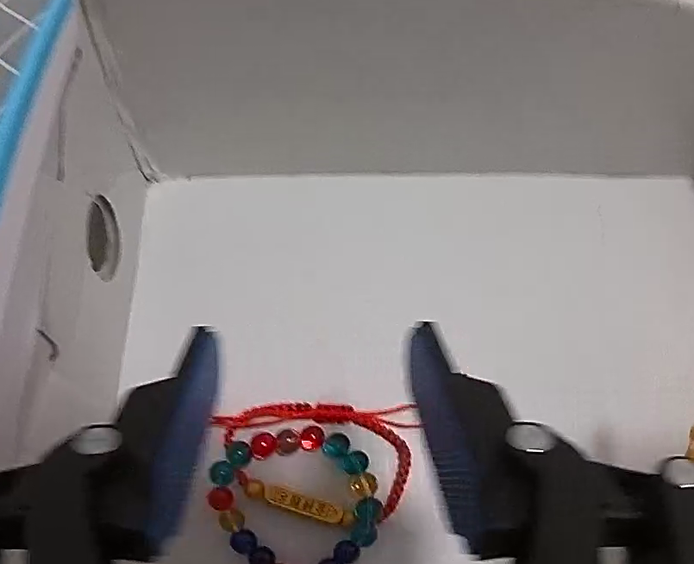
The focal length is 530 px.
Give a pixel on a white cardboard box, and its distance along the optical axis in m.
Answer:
(403, 98), 0.213 m

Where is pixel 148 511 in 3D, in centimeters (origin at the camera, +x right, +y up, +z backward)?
(-2.8, -3.5, -7.0)

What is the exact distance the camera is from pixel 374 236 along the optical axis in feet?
0.800

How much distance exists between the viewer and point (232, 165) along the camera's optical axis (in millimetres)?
244

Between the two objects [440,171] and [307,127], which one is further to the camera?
[440,171]

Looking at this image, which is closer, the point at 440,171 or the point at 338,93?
the point at 338,93

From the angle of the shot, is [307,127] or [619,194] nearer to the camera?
[307,127]

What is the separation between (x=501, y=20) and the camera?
17.8cm

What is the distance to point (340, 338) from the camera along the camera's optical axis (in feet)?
0.726

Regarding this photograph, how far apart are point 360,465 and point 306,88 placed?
150 millimetres

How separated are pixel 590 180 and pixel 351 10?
171 millimetres

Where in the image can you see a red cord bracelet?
[316,415]

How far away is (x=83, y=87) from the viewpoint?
161mm

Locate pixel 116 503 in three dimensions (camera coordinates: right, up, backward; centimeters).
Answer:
(-3.4, -3.4, -6.9)

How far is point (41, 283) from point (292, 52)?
12.3 cm

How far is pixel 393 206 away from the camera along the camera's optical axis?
252 mm

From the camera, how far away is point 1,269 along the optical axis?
0.360ft

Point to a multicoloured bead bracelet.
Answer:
[295,499]

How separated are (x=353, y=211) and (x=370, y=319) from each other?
2.15 inches

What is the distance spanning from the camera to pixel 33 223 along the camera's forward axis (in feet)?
0.417
